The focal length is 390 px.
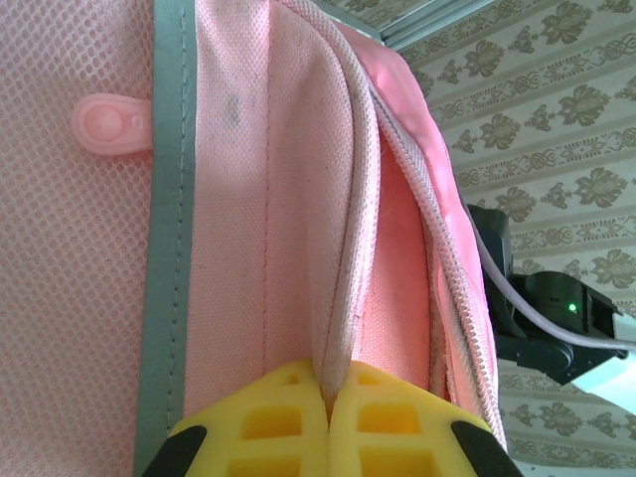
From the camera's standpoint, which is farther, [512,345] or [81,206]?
[512,345]

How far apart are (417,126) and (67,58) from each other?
3.14 inches

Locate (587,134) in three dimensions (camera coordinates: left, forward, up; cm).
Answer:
(-44.6, 64.2, 17.5)

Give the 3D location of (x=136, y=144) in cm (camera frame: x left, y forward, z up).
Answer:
(4.0, 8.3, 2.0)

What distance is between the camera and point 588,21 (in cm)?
62.1

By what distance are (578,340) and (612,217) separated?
1.547ft

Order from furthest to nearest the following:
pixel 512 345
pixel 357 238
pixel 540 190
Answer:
pixel 540 190 → pixel 512 345 → pixel 357 238

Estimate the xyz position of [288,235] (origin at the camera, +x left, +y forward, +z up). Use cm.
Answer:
(0.8, 9.2, 0.1)

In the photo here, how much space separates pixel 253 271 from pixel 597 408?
0.825m

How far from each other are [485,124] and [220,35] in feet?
2.467

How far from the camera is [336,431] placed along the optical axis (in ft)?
0.204

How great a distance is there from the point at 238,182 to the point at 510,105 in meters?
0.754

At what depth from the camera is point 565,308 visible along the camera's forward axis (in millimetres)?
304

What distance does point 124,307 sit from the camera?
0.281 feet

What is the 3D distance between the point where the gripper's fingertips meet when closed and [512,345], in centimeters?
27.0

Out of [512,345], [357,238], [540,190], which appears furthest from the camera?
[540,190]

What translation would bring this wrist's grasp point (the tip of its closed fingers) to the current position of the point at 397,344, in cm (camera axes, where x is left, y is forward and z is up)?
(-1.9, 1.2, 0.6)

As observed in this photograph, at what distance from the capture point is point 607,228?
2.109 ft

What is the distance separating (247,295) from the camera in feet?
0.305

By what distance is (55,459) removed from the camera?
0.083 metres

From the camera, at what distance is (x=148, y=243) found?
0.086 m

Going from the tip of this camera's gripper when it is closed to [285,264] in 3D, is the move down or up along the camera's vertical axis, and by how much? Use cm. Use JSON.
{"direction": "up", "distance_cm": 2.8}

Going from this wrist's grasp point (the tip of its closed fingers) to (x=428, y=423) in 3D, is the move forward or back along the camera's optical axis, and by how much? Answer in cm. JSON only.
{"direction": "back", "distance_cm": 3.0}

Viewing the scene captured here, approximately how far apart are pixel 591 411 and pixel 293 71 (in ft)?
2.768

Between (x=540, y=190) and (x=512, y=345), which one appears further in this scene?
(x=540, y=190)

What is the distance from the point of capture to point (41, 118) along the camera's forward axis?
7.9cm
